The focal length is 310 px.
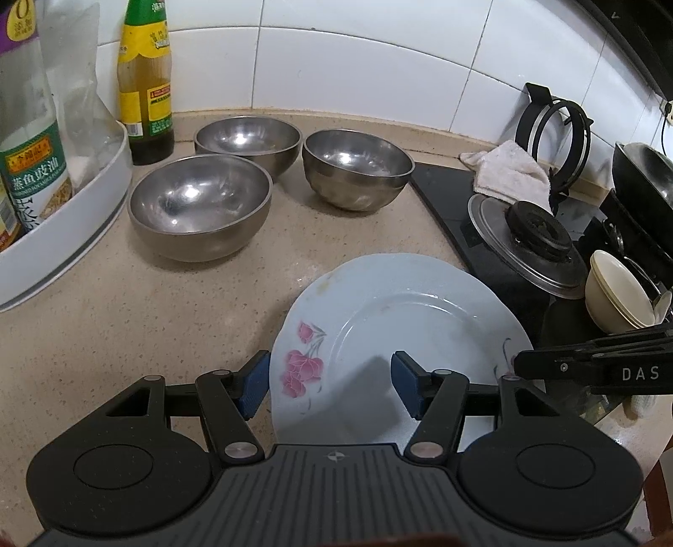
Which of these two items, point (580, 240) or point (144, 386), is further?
point (580, 240)

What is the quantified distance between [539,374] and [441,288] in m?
0.083

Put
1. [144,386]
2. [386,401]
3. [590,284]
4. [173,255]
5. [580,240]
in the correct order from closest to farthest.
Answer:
[144,386], [386,401], [173,255], [590,284], [580,240]

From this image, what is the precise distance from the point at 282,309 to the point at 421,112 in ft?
1.340

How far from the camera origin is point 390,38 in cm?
33.7

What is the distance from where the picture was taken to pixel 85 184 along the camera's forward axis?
9.11 inches

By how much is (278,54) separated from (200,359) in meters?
0.383

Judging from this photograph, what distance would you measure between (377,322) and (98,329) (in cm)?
19.5

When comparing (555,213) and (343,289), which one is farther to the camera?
(555,213)

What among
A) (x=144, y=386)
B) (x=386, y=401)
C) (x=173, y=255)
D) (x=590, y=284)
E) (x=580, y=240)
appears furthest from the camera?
(x=580, y=240)

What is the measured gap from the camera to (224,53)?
0.311 meters

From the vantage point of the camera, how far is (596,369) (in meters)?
0.112

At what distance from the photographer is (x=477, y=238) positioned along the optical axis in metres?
0.324

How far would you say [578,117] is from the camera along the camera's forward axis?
416 millimetres

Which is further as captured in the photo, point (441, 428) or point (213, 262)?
point (213, 262)

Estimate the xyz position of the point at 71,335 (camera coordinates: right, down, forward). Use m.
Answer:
(-0.194, 0.037, 0.168)

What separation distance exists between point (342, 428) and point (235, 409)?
3.02 inches

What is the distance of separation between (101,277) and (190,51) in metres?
0.310

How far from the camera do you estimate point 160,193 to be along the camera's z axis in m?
0.225

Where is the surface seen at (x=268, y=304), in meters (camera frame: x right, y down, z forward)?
(-0.048, 0.014, 0.225)

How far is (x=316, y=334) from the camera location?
161 millimetres

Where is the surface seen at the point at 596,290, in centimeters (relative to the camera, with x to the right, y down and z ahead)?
(28.1, 0.6, 25.2)

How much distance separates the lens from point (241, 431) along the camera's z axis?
6.7 centimetres
